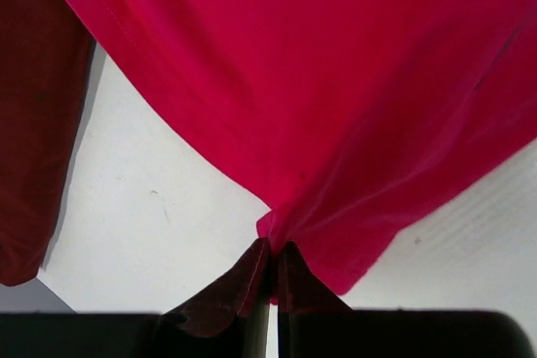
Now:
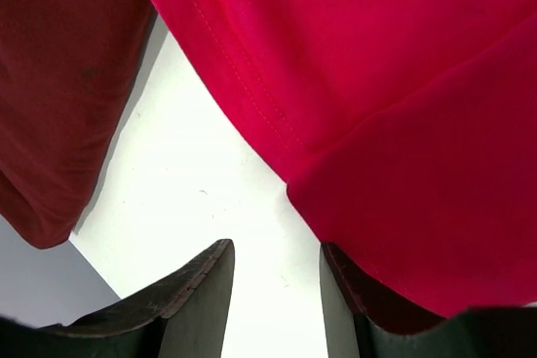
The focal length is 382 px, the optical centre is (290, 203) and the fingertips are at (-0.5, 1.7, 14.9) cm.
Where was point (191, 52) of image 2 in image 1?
[123, 62]
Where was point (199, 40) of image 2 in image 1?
[128, 53]
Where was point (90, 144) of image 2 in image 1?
[50, 167]
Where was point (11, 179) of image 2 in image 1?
out of view
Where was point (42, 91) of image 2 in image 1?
[2, 118]
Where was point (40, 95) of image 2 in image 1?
[0, 123]
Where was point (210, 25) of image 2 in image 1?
[134, 42]
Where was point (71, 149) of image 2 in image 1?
[33, 173]
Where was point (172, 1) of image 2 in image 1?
[101, 25]
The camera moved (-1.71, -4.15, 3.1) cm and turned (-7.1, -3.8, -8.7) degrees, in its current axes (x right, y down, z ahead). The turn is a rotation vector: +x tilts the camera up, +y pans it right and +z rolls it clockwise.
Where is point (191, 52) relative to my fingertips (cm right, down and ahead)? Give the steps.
In image 1: (123, 62)
Lens distortion: small
Corrected for the turn = (123, 62) rotated by (7.1, 3.8, 8.7) degrees = (171, -13)
Parallax in y = -13 − 52 = -65 px
Pixels from centre = -13 − 203 = -216 px
Depth = (focal length × move down − pixels from centre × move ahead) / parallax = (382 × (-4.15) − (-216) × 3.1) / (-65) = (-1585.3 − (-669.6)) / (-65) = -915.7 / (-65) = 14.1 cm
Right of the camera = (x − centre x) × depth / focal length = (191 − 290) × 14.1 / 382 = -3.7 cm
Down from the camera = (y − centre y) × depth / focal length = (52 − 203) × 14.1 / 382 = -5.6 cm
Offset = (right, down, depth) − fingertips = (-3.7, -5.6, 14.1) − (-0.5, 1.7, 14.9) = (-3.2, -7.3, -0.8) cm
Would the fingertips close on that exact spot? no
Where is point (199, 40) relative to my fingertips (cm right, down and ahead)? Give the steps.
In image 1: (128, 53)
Lens distortion: small
Corrected for the turn = (128, 53) rotated by (7.1, 3.8, 8.7) degrees = (177, -22)
Parallax in y = -22 − 40 = -62 px
Pixels from centre = -22 − 203 = -225 px
Depth = (focal length × move down − pixels from centre × move ahead) / parallax = (382 × (-4.15) − (-225) × 3.1) / (-62) = (-1585.3 − (-697.5)) / (-62) = -887.8 / (-62) = 14.3 cm
Right of the camera = (x − centre x) × depth / focal length = (199 − 290) × 14.3 / 382 = -3.4 cm
Down from the camera = (y − centre y) × depth / focal length = (40 − 203) × 14.3 / 382 = -6.1 cm
Offset = (right, down, depth) − fingertips = (-3.4, -6.1, 14.3) − (-0.5, 1.7, 14.9) = (-2.9, -7.8, -0.6) cm
Would the fingertips close on that exact spot? no
